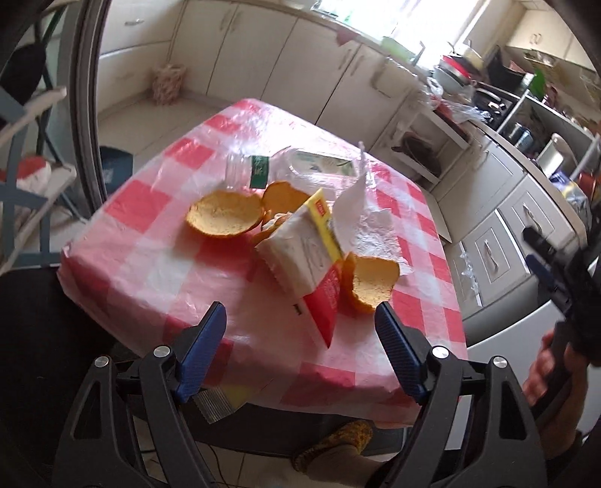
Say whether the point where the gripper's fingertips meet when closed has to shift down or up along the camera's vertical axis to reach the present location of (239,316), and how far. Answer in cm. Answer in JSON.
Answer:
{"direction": "down", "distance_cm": 2.3}

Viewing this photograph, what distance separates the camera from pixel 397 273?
250 millimetres

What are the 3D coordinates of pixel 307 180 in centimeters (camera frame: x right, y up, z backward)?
(0.9, 6.8, -24.5)

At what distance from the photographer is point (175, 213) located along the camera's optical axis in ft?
0.670

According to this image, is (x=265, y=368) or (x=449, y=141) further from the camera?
(x=449, y=141)

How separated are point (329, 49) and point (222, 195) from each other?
47.67 inches

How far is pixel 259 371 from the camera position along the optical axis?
0.157m

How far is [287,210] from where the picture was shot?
23.6cm

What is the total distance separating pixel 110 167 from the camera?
25.91 inches

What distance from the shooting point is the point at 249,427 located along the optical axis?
424 mm

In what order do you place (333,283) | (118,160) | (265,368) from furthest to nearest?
1. (118,160)
2. (333,283)
3. (265,368)

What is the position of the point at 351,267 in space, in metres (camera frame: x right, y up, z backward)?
(0.051, -0.023, -0.221)

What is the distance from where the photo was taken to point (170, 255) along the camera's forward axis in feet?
0.580

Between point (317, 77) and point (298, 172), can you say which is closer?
point (298, 172)

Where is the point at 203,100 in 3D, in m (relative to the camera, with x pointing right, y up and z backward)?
(-0.626, 0.937, -1.208)

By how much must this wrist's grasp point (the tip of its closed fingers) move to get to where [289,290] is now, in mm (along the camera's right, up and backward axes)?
(-7, 2, -28)

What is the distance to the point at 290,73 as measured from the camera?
103.7 cm

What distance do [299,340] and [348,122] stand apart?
4.300 ft

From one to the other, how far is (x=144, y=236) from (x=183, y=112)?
1319mm

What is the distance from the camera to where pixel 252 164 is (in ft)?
0.780

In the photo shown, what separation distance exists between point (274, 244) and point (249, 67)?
1379 millimetres

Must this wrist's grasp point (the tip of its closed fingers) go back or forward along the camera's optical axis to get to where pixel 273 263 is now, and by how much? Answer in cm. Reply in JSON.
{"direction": "forward", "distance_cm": 2.3}

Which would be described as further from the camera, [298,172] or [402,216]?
[402,216]

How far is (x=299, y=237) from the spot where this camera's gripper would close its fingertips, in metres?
0.053

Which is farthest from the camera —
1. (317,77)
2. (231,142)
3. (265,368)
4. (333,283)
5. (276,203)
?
(317,77)

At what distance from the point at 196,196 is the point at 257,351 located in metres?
0.170

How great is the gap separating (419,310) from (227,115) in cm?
44.7
